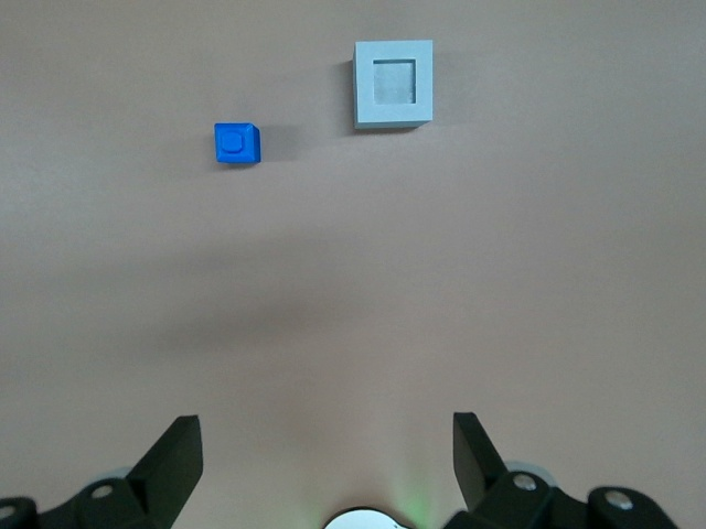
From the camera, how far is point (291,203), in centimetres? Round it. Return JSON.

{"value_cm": 60}

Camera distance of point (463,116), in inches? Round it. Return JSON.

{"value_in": 23}

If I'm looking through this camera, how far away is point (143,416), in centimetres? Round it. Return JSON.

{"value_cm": 65}

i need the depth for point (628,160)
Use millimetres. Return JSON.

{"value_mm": 615}

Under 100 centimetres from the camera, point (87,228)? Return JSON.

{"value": true}

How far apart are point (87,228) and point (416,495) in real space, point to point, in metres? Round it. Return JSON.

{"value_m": 0.66}

